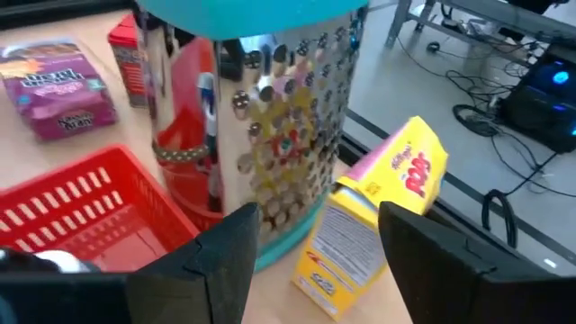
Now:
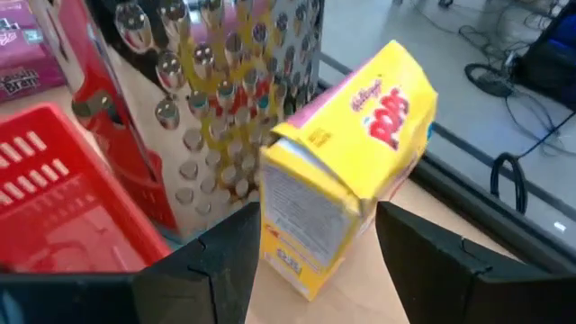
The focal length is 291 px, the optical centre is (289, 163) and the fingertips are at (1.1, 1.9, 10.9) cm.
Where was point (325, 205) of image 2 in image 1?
[372, 237]
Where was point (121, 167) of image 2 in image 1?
[186, 199]
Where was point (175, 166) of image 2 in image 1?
[238, 201]
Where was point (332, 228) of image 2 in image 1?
[374, 254]
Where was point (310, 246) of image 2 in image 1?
[348, 269]
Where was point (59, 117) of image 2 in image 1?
[129, 155]
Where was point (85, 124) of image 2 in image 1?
[163, 164]
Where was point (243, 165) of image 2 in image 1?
[285, 201]
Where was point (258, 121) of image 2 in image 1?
[302, 167]
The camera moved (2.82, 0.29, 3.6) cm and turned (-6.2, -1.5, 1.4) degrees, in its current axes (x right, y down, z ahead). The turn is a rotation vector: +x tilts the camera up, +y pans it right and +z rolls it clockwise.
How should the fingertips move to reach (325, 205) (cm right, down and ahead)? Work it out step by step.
Same point in image 1: (372, 237)
Lens distortion: small
Without the rotation = (372, 237) rotated by (6.2, 1.5, -1.4) degrees = (380, 203)
Disparity in x = 380 - 325 = 55 px
Pixels from centre = 380 - 289 = 91 px
Depth = (focal length · move right - pixels from centre · move ahead) / disparity = (291 · 2.82 - 91 · 3.6) / 55 = (820.62 - 327.6) / 55 = 493.02 / 55 = 9.0 cm
Right of the camera = (x - centre x) · depth / focal length = (325 - 289) · 9.0 / 291 = 1.1 cm
Down from the camera = (y - centre y) · depth / focal length = (205 - 163) · 9.0 / 291 = 1.3 cm
Offset = (right, down, depth) - fingertips = (1.1, 1.3, 9.0) - (1.1, 1.9, 10.9) = (0.0, -0.6, -1.9) cm
Would the fingertips close on that exact spot? maybe
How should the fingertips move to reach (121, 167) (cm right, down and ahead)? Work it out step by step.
Same point in image 1: (186, 199)
Lens distortion: small
Without the rotation = (186, 199) rotated by (6.2, 1.5, -1.4) degrees = (196, 170)
Disparity in x = 196 - 121 = 75 px
Pixels from centre = 196 - 289 = -93 px
Depth = (focal length · move right - pixels from centre · move ahead) / disparity = (291 · 2.82 - (-93) · 3.6) / 75 = (820.62 - (-334.8)) / 75 = 1155.42 / 75 = 15.4 cm
Right of the camera = (x - centre x) · depth / focal length = (121 - 289) · 15.4 / 291 = -8.9 cm
Down from the camera = (y - centre y) · depth / focal length = (167 - 163) · 15.4 / 291 = 0.2 cm
Offset = (right, down, depth) - fingertips = (-8.9, 0.2, 15.4) - (1.1, 1.9, 10.9) = (-10.0, -1.7, 4.5) cm
Would the fingertips close on that exact spot? no
